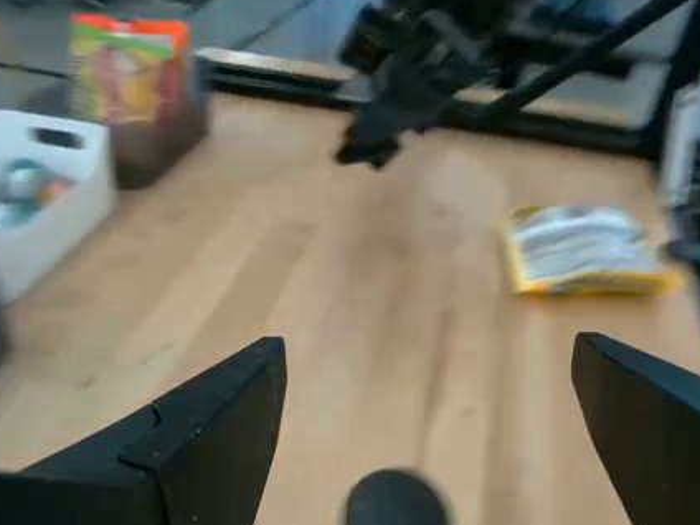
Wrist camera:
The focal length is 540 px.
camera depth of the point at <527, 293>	19.1 inches
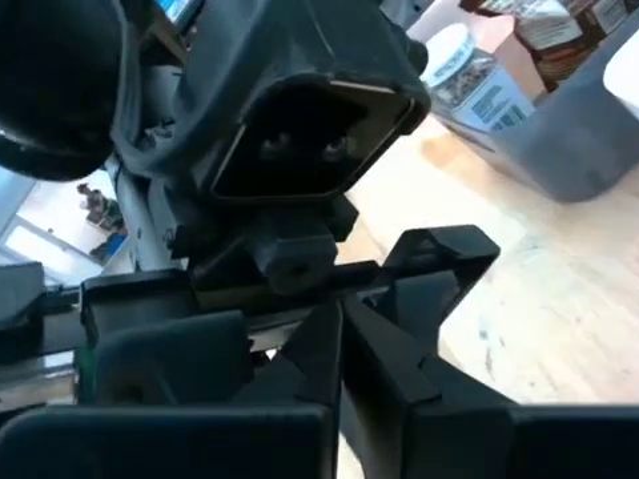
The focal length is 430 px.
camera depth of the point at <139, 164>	4.8 inches
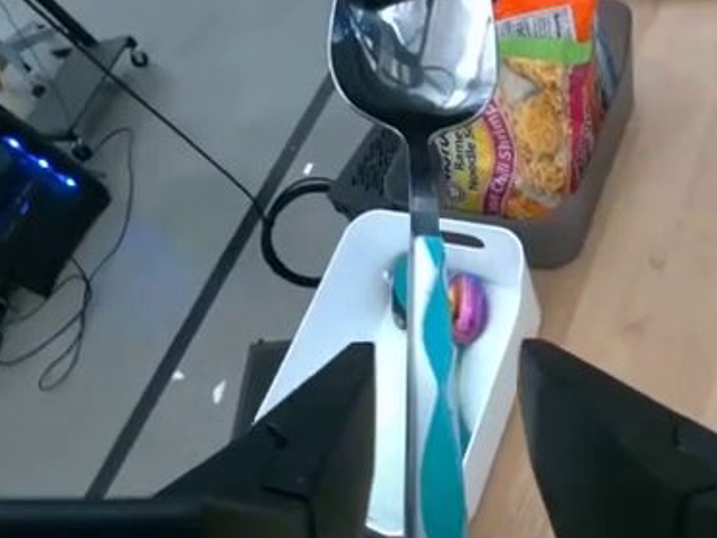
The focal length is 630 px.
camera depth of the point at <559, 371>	3.5 inches
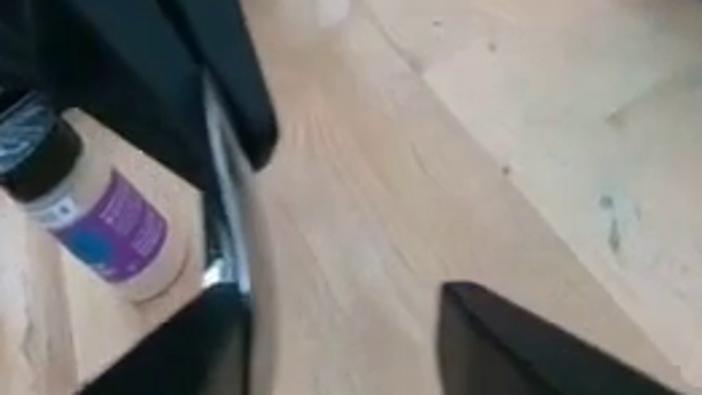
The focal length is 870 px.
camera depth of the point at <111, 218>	16.5 inches
